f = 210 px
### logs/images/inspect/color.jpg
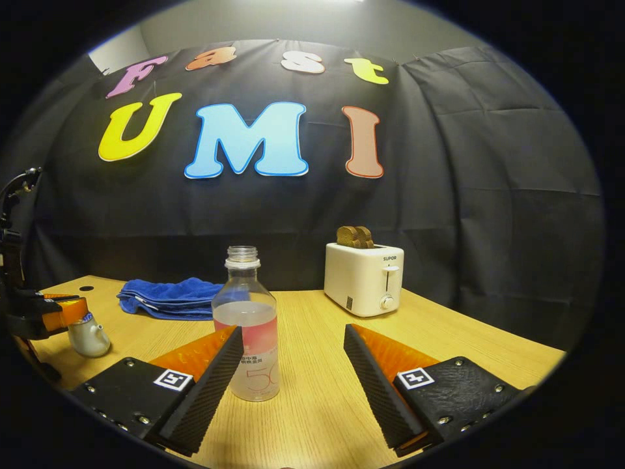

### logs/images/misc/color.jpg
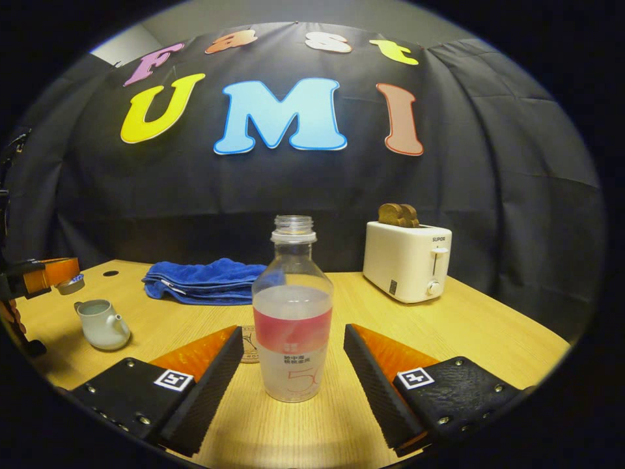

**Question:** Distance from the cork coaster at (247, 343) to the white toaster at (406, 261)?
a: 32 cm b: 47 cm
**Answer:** a

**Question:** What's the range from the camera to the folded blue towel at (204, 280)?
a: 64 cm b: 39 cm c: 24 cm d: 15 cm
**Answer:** b

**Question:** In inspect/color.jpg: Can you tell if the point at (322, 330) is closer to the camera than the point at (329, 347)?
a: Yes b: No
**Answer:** b

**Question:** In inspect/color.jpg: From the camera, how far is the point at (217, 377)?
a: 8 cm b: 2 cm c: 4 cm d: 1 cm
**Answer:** a

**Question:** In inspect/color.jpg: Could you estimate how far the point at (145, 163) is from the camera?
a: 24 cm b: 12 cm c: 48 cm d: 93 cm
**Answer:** c

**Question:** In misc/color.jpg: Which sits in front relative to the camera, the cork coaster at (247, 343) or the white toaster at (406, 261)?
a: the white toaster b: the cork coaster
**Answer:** b

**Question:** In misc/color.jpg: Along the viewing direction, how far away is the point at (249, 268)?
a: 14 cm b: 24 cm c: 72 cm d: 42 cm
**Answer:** d

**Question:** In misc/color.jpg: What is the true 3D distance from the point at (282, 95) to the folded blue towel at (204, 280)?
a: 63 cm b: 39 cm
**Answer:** a

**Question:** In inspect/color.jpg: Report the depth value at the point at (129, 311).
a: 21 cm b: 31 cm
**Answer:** b

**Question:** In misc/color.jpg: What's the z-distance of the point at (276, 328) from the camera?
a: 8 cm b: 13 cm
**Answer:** b

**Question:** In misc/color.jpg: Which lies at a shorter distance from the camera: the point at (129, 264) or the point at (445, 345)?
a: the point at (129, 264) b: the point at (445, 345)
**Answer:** b

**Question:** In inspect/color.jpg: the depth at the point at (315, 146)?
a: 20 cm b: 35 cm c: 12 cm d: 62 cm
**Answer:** d

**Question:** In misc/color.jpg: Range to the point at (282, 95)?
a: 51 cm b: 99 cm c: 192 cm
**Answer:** a

